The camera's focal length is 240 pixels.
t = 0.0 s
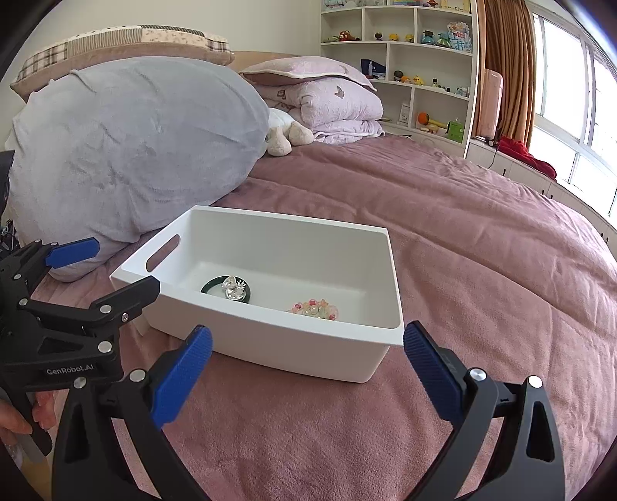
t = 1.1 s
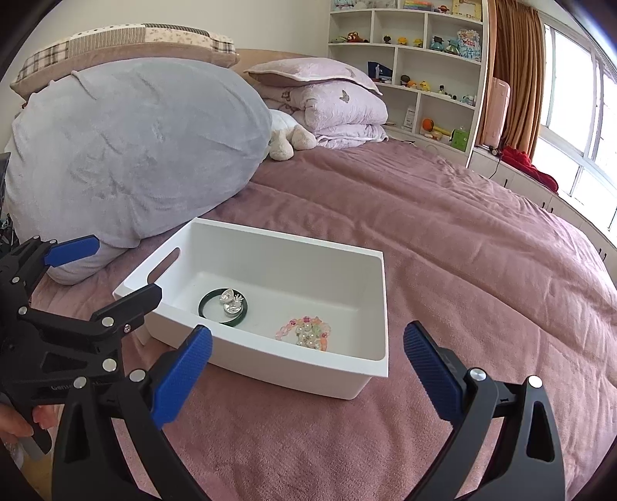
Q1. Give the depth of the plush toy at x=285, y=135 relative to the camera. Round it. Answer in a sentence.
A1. Measured from the camera, the plush toy at x=285, y=135 is 31 in away.

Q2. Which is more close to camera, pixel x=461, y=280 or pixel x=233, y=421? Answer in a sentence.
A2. Of pixel x=233, y=421 and pixel x=461, y=280, the one nearer the lens is pixel x=233, y=421.

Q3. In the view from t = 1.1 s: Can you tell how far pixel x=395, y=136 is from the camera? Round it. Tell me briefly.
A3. Pixel x=395, y=136 is at a depth of 52 in.

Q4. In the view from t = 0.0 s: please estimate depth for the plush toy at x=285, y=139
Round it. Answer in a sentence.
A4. The plush toy at x=285, y=139 appears at a camera distance of 30 in.

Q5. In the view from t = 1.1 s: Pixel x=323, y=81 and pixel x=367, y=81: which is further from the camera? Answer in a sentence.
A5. Of pixel x=323, y=81 and pixel x=367, y=81, the more distant from the viewpoint is pixel x=367, y=81.

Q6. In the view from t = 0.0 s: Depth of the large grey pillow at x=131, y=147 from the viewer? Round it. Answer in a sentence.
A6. From the look of it, the large grey pillow at x=131, y=147 is 10 in from the camera.

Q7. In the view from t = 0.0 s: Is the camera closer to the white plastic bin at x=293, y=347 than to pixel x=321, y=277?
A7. Yes

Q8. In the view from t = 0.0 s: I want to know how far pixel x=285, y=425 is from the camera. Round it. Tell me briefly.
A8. The distance from the camera to pixel x=285, y=425 is 7 in.

